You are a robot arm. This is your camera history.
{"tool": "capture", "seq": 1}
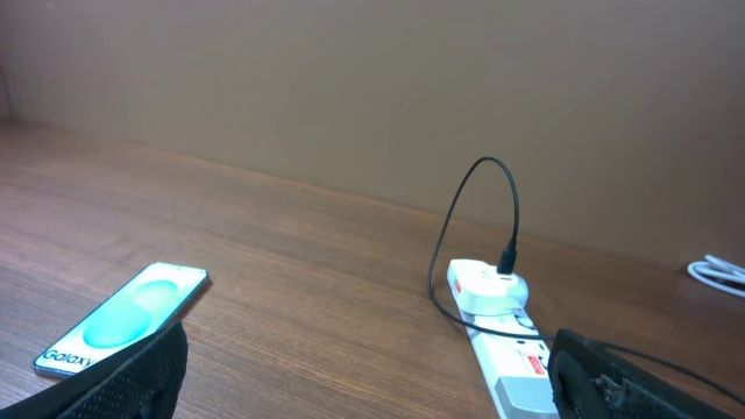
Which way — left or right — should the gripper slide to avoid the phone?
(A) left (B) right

B

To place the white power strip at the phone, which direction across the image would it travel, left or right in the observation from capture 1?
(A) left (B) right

A

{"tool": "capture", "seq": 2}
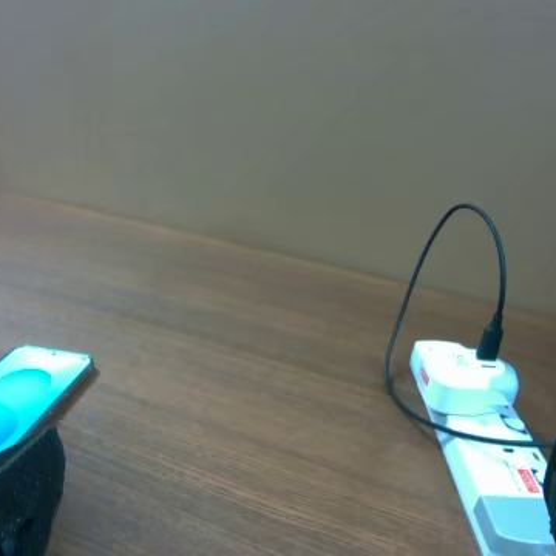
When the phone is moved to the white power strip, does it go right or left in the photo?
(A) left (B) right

B

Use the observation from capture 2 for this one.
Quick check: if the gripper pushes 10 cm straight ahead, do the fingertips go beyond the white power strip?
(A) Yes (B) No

B

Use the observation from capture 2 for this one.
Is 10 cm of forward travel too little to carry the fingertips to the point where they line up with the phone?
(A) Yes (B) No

A

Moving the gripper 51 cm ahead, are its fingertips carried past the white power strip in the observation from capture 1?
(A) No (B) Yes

B

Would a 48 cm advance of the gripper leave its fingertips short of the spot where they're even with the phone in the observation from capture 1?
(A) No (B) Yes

A

